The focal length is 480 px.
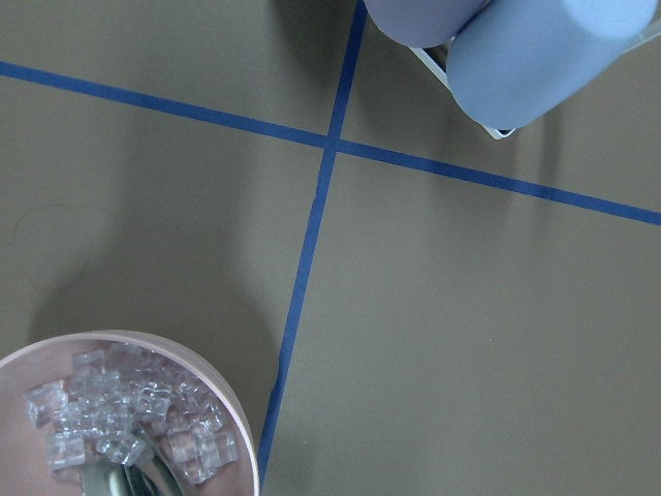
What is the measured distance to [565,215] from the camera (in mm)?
391

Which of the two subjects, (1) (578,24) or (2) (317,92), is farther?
(2) (317,92)

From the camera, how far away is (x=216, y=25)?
0.365 metres

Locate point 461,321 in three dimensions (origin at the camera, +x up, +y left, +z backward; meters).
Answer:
(-0.063, -0.107, -0.396)

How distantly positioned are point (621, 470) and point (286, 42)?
458 millimetres

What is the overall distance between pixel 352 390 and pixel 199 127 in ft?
0.804

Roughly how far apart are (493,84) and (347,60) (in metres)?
0.133

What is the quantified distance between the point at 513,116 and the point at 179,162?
0.806ft

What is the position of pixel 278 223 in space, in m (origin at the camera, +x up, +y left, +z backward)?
(0.018, 0.043, -0.382)

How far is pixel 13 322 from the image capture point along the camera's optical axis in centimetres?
38.0

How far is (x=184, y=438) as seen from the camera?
1.162 feet

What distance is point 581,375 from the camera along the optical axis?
40.5cm

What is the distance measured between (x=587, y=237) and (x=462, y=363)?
0.147 metres

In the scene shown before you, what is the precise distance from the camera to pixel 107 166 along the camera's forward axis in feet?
1.221

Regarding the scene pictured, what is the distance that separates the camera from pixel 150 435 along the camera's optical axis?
0.349 metres

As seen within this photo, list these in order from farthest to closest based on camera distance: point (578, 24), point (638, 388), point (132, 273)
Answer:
point (638, 388)
point (132, 273)
point (578, 24)

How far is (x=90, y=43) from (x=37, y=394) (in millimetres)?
262

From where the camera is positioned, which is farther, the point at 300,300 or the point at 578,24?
the point at 300,300

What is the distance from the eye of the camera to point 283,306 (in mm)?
389

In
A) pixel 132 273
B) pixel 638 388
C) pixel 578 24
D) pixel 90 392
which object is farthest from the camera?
pixel 638 388

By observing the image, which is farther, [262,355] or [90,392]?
[262,355]

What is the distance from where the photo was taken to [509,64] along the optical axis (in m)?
0.262

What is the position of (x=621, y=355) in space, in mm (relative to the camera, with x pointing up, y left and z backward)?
(-93, -246, -405)
